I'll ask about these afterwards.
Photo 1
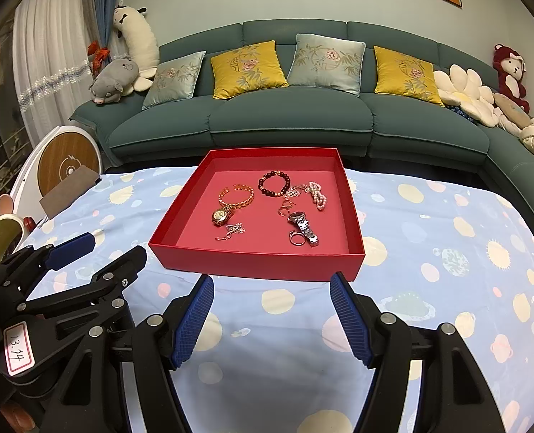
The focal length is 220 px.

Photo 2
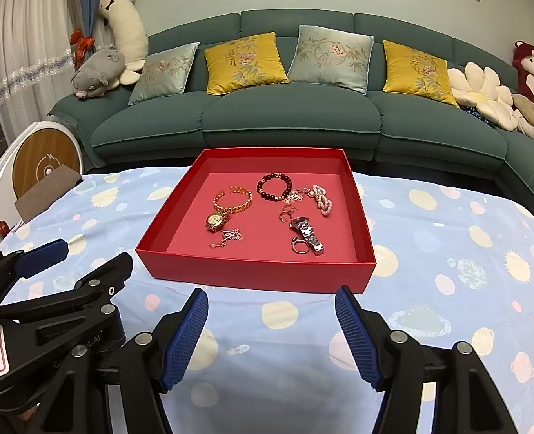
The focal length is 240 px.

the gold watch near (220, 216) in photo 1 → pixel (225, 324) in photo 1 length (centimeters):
15.5
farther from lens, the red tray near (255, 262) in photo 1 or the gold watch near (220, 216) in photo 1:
gold watch
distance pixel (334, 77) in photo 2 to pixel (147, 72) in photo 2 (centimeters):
108.7
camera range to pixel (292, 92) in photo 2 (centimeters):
94.9
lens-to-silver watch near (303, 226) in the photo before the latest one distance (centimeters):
28.2
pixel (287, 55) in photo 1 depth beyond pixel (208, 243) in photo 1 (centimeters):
79.8
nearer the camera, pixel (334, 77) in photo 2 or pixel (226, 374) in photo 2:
pixel (226, 374) in photo 2
